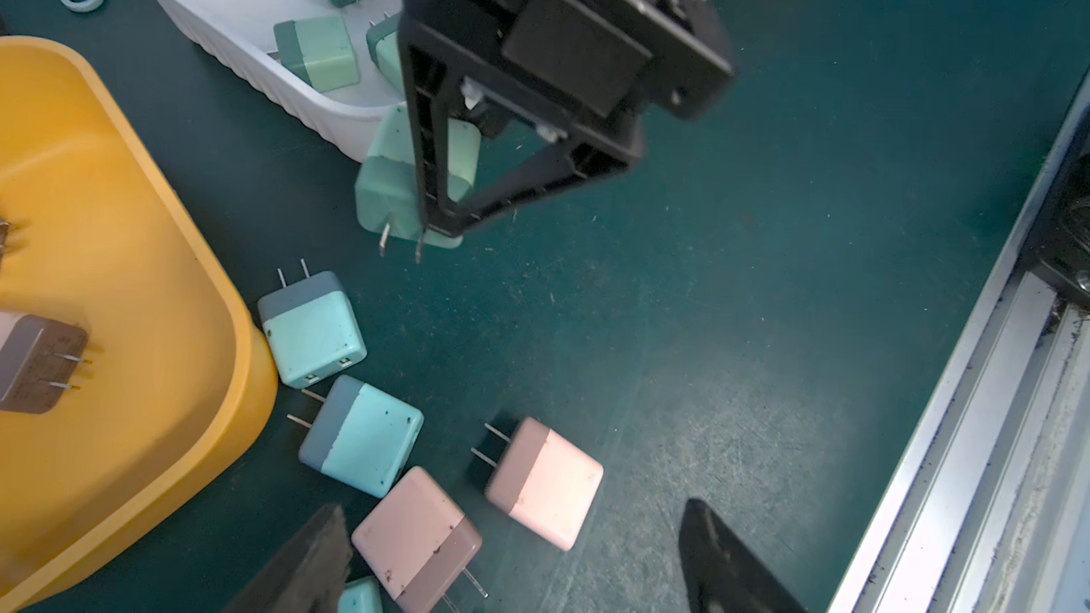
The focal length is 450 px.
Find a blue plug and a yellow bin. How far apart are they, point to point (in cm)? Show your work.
Blue plug: at (310, 329), depth: about 22.0 cm
Yellow bin: at (242, 319), depth: about 18.0 cm
Difference in the image plane: about 1.4 cm
Depth difference = 22.0 - 18.0 = 4.0 cm
Total distance = sqrt(difference in the image plane^2 + depth difference^2) = sqrt(1.4^2 + 4.0^2) = 4.2 cm
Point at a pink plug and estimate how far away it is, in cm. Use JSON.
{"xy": [416, 541], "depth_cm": 19.4}
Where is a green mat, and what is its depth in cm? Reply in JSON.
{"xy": [782, 271], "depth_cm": 28.4}
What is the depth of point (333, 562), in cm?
8.4
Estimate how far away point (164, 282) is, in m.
0.245
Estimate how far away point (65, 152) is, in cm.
26.9
